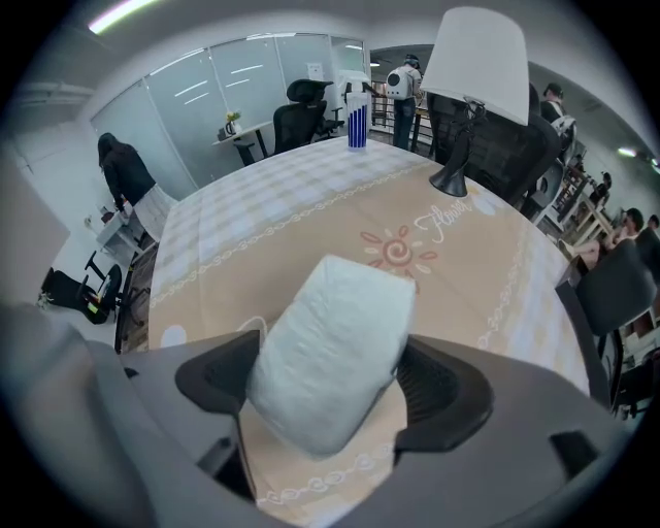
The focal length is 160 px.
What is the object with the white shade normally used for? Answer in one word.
Lighting
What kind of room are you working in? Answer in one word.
Office
Range to point (x=446, y=133)? Round it.
44 cm
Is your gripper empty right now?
No, it's at a white package.
Estimate how far from the lens the beige runner at pixel (x=455, y=268) is. Round it.
18 cm
Depth of point (x=302, y=203) from the viewer? Round it.
30 cm
Estimate how far from the lens point (x=256, y=236) is. Round it.
26 cm
